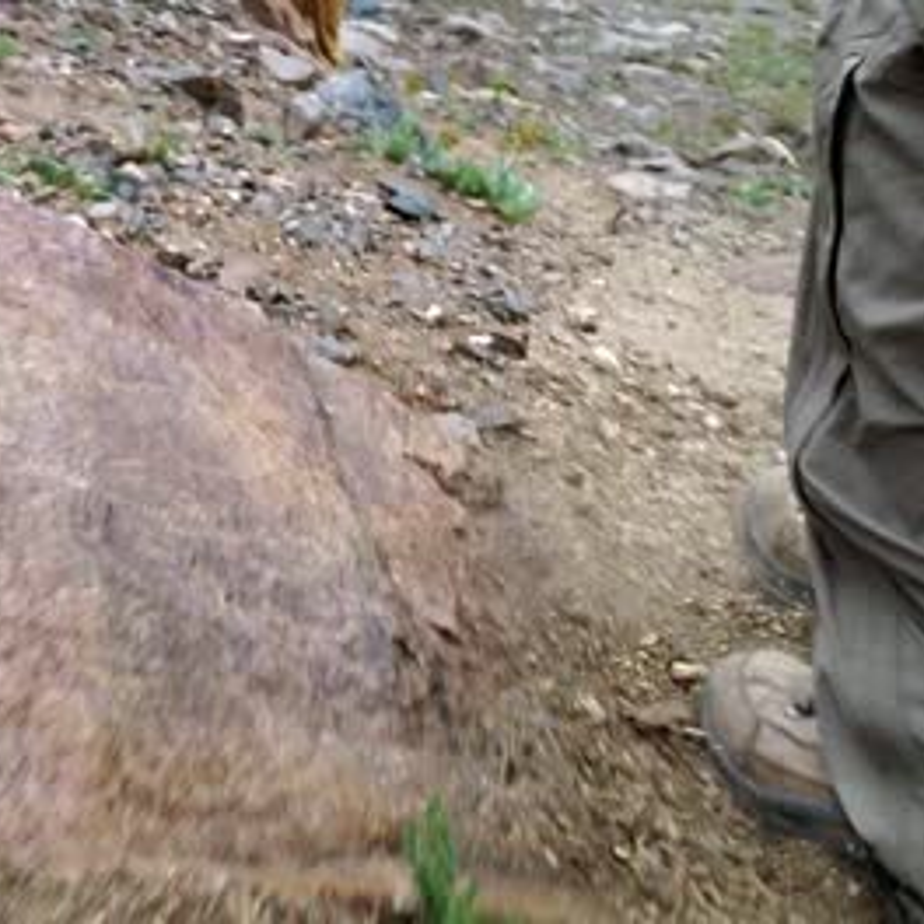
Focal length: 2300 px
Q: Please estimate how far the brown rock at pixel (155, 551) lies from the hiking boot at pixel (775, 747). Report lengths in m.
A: Approximately 0.49 m.
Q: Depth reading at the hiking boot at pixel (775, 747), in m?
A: Approximately 1.66 m.
